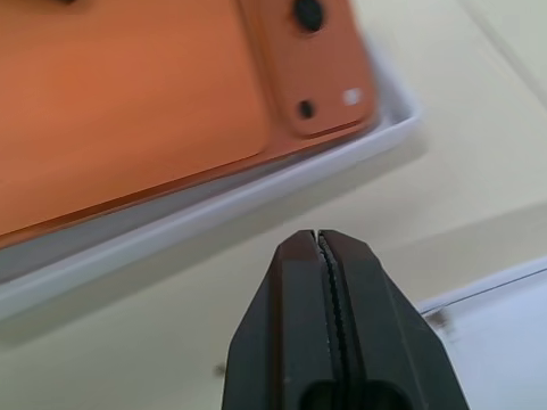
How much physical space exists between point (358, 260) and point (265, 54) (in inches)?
4.24

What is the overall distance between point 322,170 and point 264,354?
131 mm

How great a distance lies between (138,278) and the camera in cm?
17.1

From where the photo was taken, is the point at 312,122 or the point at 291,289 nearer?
the point at 291,289

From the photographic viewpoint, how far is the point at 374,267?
3.03 inches

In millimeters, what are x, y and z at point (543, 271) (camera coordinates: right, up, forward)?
(113, -28, 184)

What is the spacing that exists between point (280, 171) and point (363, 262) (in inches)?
4.18

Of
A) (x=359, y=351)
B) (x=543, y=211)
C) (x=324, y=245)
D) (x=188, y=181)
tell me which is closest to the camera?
(x=359, y=351)

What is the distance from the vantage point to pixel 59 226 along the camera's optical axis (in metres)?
0.133

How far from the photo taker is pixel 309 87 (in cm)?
17.1

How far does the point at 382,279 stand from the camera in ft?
0.244

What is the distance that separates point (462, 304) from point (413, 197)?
5.4 centimetres

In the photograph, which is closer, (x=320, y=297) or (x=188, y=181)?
(x=320, y=297)

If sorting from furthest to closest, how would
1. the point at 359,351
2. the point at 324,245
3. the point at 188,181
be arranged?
the point at 188,181 > the point at 324,245 > the point at 359,351

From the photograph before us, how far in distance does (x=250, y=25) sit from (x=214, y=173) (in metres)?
0.055

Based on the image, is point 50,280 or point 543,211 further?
point 543,211

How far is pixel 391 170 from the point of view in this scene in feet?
0.683

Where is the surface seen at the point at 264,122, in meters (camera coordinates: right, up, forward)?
(-0.003, 0.030, 0.163)

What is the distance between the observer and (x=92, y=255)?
0.156 metres

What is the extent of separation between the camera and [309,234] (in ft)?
0.298

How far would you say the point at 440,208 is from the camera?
204mm

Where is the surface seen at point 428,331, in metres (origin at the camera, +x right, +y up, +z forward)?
(0.024, -0.020, 0.068)

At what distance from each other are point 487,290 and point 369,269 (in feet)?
0.401
